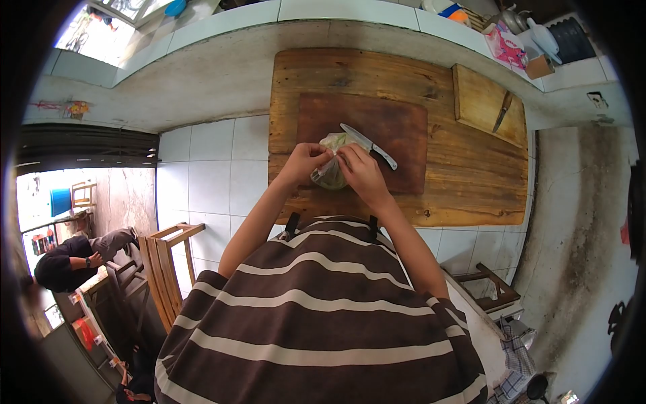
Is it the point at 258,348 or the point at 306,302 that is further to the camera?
the point at 306,302

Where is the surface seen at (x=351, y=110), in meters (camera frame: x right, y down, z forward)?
(0.072, -0.298, 0.560)

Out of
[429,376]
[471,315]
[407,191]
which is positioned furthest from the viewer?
[471,315]

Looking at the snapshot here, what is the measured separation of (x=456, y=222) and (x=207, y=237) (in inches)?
66.57

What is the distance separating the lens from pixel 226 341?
174 millimetres

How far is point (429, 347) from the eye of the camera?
0.19 m

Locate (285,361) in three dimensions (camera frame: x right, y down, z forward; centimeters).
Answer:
(-4.2, 14.8, 16.1)

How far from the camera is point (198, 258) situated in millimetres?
1515

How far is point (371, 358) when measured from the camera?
0.17 m

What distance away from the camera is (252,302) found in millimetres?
242

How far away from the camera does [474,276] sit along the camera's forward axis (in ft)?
4.59

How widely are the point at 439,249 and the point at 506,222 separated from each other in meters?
0.89

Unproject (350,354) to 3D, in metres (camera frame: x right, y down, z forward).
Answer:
(0.024, 0.149, 0.176)

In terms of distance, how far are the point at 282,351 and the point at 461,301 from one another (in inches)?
51.99

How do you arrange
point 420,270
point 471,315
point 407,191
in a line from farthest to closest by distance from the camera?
point 471,315
point 407,191
point 420,270

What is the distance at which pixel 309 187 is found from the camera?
620 mm

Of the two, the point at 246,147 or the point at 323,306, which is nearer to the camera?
the point at 323,306

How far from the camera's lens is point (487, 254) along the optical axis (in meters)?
1.59

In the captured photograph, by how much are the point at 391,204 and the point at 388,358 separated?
303mm

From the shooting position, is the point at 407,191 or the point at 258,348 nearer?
the point at 258,348

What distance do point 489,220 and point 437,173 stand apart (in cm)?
34.0

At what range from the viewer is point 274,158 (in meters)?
0.60

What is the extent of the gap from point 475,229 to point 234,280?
186.3cm
